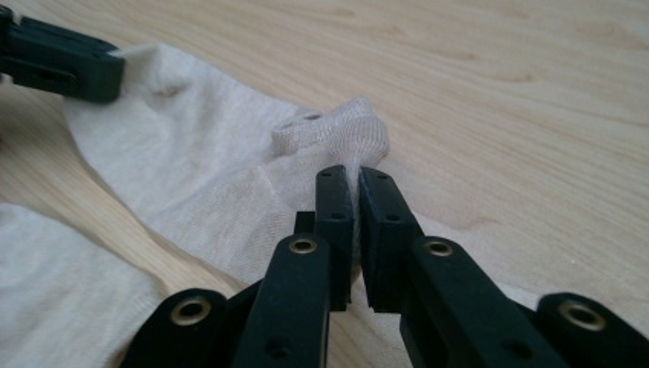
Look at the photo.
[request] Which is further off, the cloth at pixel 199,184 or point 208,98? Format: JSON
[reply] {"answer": "point 208,98"}
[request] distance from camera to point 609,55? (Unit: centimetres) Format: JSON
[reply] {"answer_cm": 18.8}
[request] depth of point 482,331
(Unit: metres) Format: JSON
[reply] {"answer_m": 0.049}
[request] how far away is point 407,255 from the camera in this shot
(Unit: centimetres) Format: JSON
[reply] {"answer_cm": 7.2}
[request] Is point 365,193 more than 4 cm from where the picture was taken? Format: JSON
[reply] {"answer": true}
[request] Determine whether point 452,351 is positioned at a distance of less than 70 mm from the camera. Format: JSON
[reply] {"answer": true}
